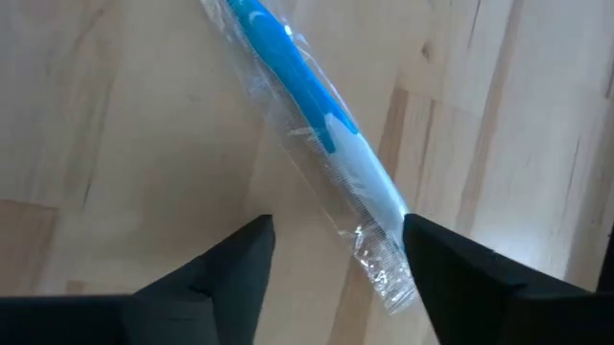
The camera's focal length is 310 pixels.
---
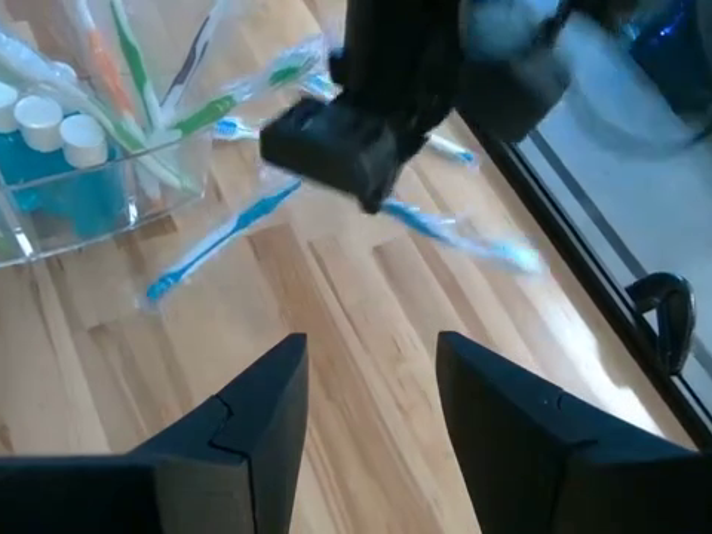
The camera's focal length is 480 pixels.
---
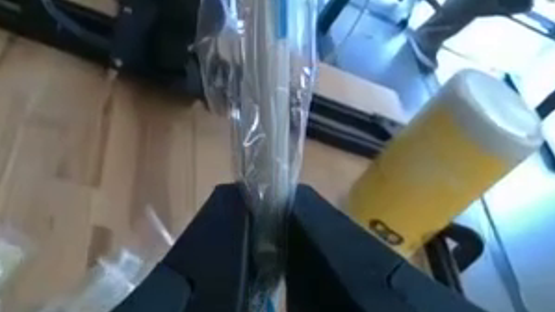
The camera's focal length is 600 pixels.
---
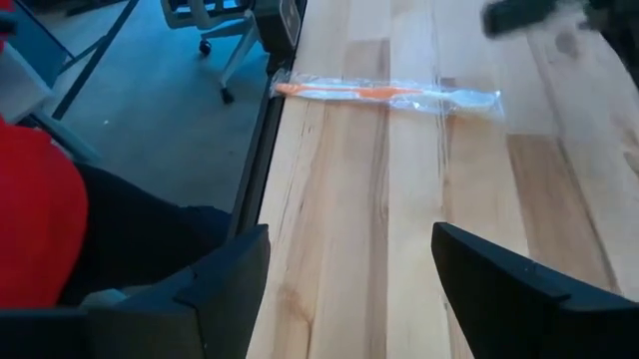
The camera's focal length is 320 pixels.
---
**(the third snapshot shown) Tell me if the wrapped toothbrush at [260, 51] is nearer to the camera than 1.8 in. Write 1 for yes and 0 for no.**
0

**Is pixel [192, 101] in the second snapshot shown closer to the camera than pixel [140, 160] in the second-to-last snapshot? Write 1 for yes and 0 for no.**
1

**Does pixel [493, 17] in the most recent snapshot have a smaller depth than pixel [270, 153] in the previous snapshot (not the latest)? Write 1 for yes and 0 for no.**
0

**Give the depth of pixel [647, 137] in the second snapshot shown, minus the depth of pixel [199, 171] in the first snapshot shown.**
86.0 in

